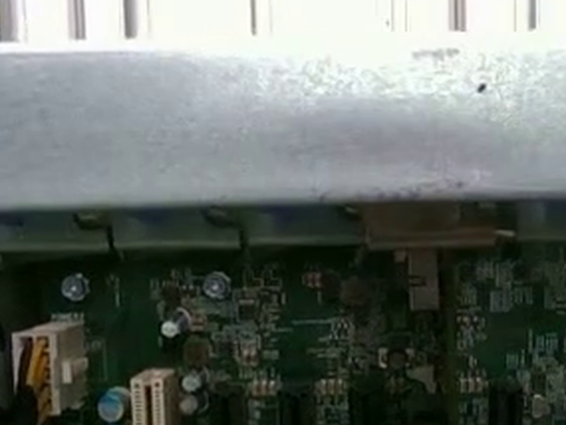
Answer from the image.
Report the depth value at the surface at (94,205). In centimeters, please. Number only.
8
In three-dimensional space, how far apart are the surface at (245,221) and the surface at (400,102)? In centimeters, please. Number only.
5
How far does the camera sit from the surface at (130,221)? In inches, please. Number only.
5
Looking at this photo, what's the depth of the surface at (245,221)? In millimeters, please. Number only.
120
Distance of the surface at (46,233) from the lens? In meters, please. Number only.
0.13
